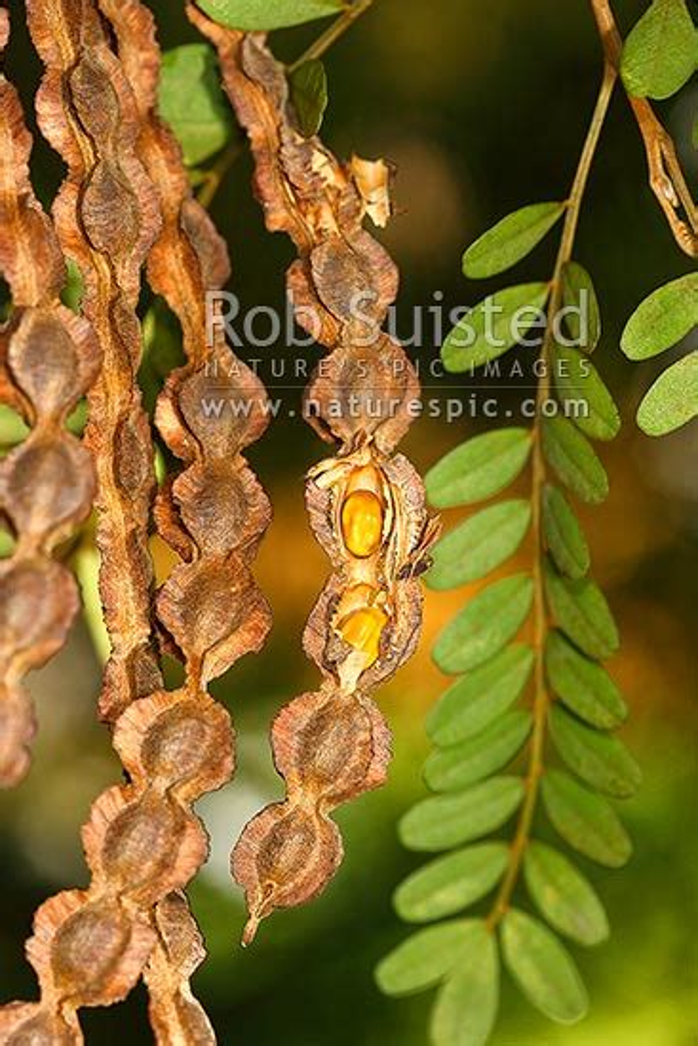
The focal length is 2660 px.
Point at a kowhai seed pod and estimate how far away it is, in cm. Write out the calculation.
Pixel: (341, 485)
Edges: (257, 37), (326, 881)
Span in pixels = sqrt((326 - 257)**2 + (881 - 37)**2) = 847 px
True span ~ 8.1 cm
Distance from the camera = focal length * true span / span in pixels = 2660 * 8.1 / 847 = 25.4 cm
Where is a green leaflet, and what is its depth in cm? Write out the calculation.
Pixel: (461, 814)
Edges: (400, 837), (522, 792)
Span in pixels = sqrt((522 - 400)**2 + (837 - 792)**2) = 130 px
True span ~ 1.6 cm
Distance from the camera = focal length * true span / span in pixels = 2660 * 1.6 / 130 = 32.7 cm
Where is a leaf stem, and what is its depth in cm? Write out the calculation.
Pixel: (541, 482)
Edges: (495, 923), (609, 63)
Span in pixels = sqrt((609 - 495)**2 + (923 - 63)**2) = 868 px
True span ~ 10.7 cm
Distance from the camera = focal length * true span / span in pixels = 2660 * 10.7 / 868 = 32.8 cm
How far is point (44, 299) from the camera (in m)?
0.25
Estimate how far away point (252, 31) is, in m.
0.28
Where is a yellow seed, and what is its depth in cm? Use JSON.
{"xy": [362, 523], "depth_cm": 25.5}
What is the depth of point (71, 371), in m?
0.24
